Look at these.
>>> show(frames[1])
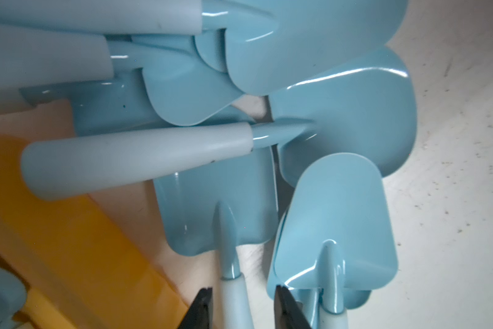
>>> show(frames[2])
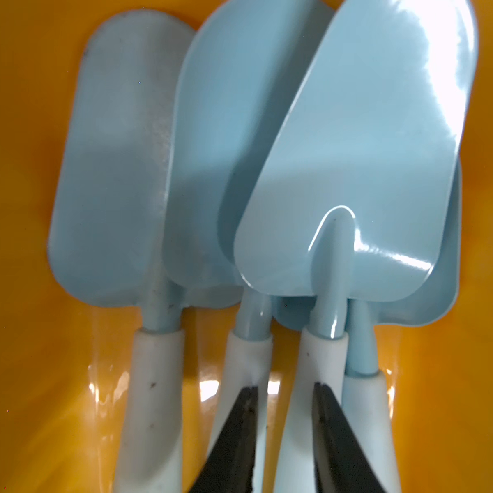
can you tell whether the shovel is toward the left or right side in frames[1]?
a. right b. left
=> a
